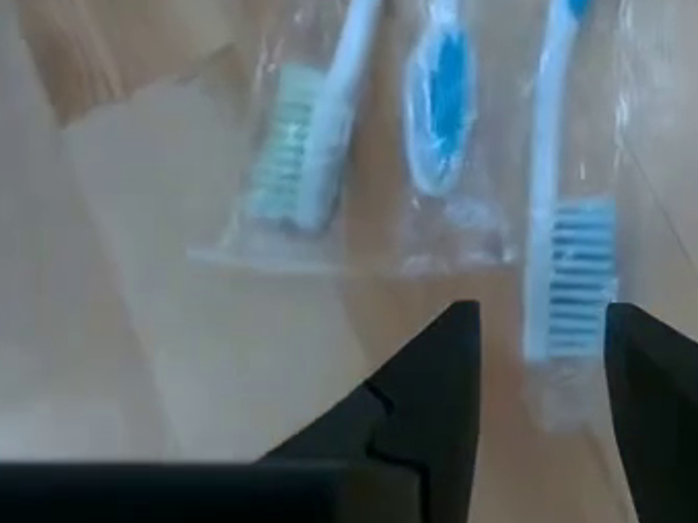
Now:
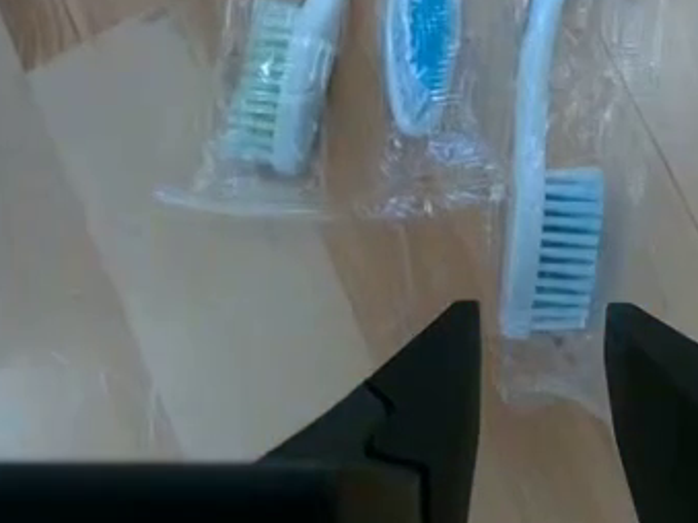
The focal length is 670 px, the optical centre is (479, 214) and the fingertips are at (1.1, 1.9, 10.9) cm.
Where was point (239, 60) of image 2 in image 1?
[267, 123]
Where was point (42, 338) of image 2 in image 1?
[67, 385]
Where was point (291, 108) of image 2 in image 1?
[314, 168]
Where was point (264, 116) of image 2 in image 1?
[289, 176]
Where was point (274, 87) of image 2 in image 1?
[299, 149]
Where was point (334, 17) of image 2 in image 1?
[356, 83]
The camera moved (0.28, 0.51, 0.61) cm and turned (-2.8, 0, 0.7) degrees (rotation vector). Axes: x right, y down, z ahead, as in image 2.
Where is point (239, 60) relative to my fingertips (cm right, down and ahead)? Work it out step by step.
Match in image 1: (267, 123)
Lens distortion: small
Without the rotation = (267, 123) rotated by (2.8, 0, -0.7) degrees = (264, 92)
Disparity in y = 92 - 60 = 32 px
Pixels from centre = 92 - 214 = -122 px
Depth = (focal length * move down - pixels from centre * move ahead) / disparity = (670 * 0.51 - (-122) * 0.61) / 32 = (341.7 - (-74.42)) / 32 = 416.12 / 32 = 13.0 cm
Right of the camera = (x - centre x) * depth / focal length = (239 - 479) * 13.0 / 670 = -4.7 cm
Down from the camera = (y - centre y) * depth / focal length = (60 - 214) * 13.0 / 670 = -3.0 cm
Offset = (right, down, depth) - fingertips = (-4.7, -3.0, 13.0) - (1.1, 1.9, 10.9) = (-5.8, -4.9, 2.1) cm
If I closed now, would that point be between the fingertips? no
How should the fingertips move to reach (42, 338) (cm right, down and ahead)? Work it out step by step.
Match in image 1: (67, 385)
Lens distortion: small
Without the rotation = (67, 385) rotated by (2.8, 0, -0.7) degrees = (74, 355)
Disparity in x = 74 - 42 = 32 px
Pixels from centre = 74 - 479 = -405 px
Depth = (focal length * move right - pixels from centre * move ahead) / disparity = (670 * 0.28 - (-405) * 0.61) / 32 = (187.6 - (-247.05)) / 32 = 434.65 / 32 = 13.6 cm
Right of the camera: about -9.0 cm
Down from the camera: about 2.6 cm
Offset = (right, down, depth) - fingertips = (-9.0, 2.6, 13.6) - (1.1, 1.9, 10.9) = (-10.1, 0.7, 2.7) cm
If I closed now, would that point be between the fingertips? no
